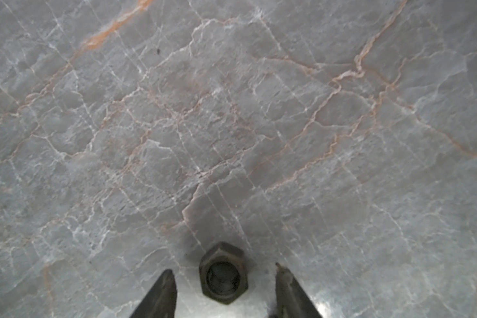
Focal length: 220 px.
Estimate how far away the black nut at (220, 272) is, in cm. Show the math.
True size ≈ 2.0 cm
Edges: (200, 276), (246, 269)
Apparent size = √((246 − 200)² + (276 − 269)²) = 47 px
Distance = focal length × true size ÷ apparent size = 220 × 2.0 ÷ 47 = 9.4 cm
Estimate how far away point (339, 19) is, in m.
0.10
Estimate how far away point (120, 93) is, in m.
0.11
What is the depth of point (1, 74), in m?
0.12
